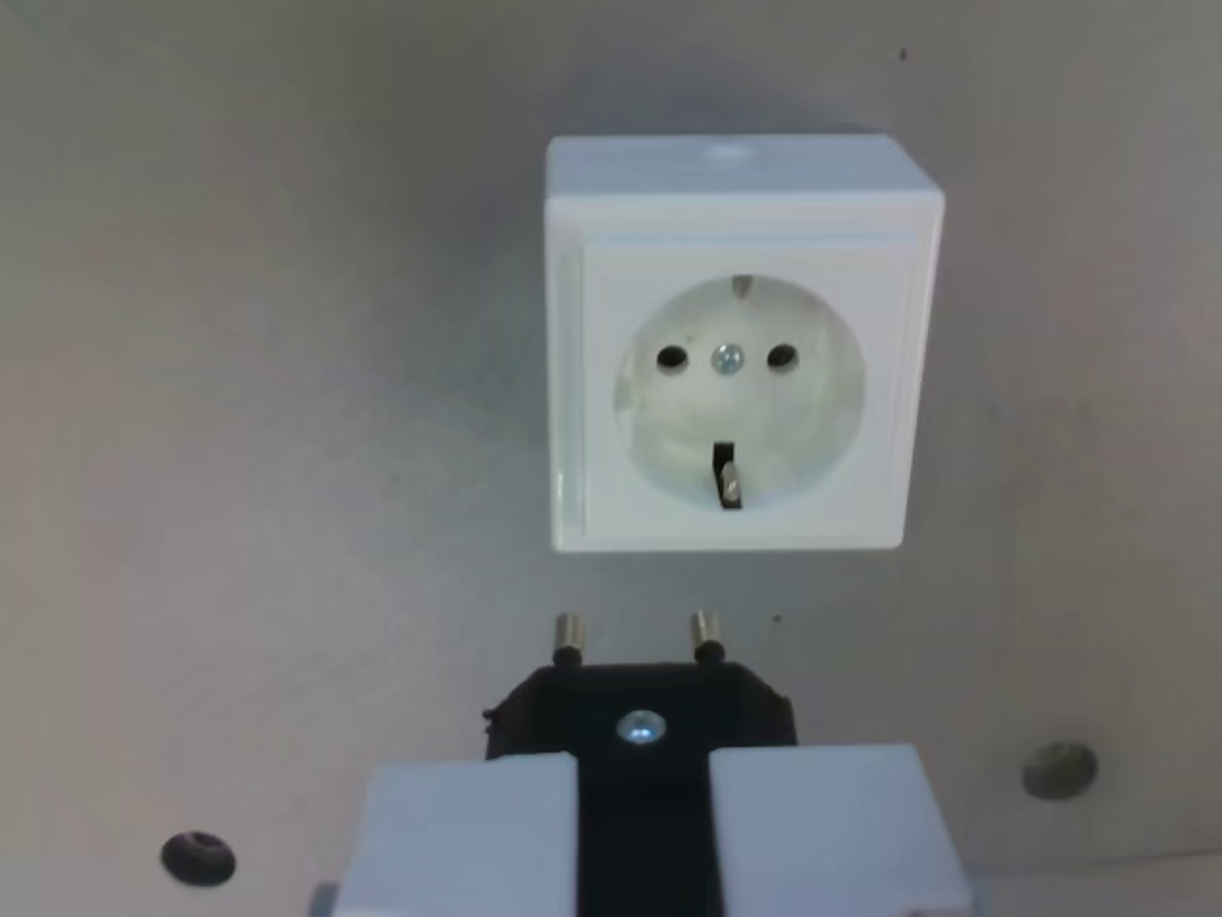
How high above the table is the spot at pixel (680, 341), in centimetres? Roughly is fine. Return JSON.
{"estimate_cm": 3}
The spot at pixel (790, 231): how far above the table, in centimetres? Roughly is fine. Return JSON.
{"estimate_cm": 5}
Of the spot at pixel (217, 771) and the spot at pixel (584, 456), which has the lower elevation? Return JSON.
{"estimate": "spot at pixel (217, 771)"}
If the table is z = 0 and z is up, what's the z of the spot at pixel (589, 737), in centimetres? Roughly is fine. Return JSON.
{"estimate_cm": 13}
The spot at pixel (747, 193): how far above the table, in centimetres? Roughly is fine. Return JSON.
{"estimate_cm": 4}
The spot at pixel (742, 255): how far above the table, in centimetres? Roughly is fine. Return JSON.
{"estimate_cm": 5}
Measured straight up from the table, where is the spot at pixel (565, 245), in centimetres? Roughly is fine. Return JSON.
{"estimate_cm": 5}
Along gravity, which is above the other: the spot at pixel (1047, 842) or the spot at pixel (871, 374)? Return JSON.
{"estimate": "spot at pixel (871, 374)"}
